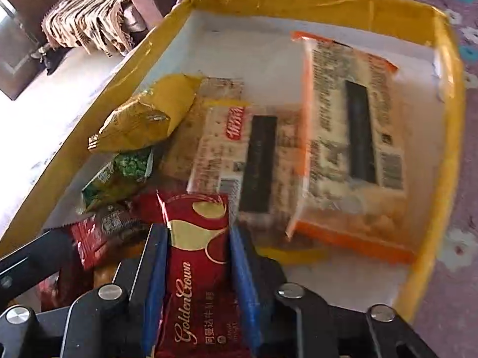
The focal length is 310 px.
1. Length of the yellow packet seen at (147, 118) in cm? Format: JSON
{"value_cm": 8.4}
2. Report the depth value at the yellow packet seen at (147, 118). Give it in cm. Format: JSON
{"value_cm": 17.4}
